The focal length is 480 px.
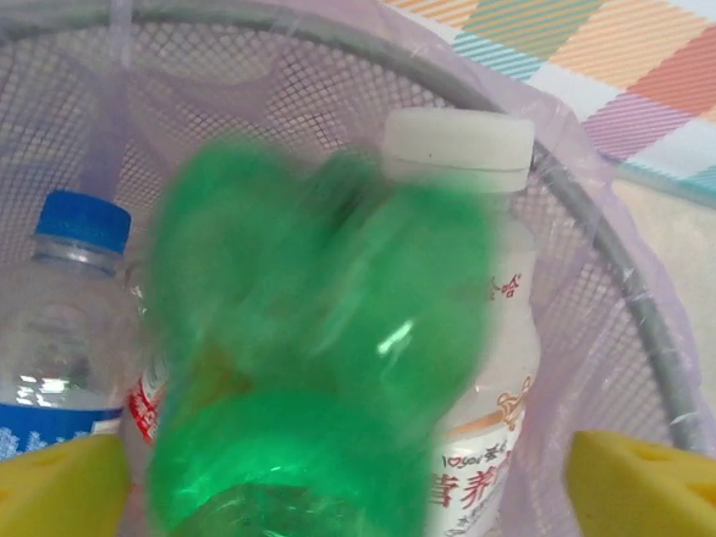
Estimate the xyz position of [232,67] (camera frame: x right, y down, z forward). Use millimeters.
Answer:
(-38, -60, 144)

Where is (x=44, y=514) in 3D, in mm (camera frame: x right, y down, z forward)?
(-46, 36, 67)

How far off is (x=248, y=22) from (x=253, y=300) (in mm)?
79

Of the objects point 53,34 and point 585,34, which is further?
point 585,34

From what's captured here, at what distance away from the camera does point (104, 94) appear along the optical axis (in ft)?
0.476

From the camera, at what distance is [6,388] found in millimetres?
145

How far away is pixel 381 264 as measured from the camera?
111 millimetres

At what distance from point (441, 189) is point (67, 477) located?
10.0cm

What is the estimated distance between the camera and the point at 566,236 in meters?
0.155

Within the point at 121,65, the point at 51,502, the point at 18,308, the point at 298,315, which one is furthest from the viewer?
the point at 18,308

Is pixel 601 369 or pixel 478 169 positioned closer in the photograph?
pixel 478 169

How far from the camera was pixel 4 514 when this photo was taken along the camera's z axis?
6.0 cm

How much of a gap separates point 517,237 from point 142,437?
149 millimetres

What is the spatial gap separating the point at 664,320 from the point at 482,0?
1.116 feet

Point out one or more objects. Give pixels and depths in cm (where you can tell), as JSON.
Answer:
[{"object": "bin", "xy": [287, 92], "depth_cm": 15.3}, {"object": "green bottle", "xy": [313, 385]}]

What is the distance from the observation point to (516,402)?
13.7cm

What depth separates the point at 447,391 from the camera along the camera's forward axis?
0.119m

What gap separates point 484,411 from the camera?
0.432 feet
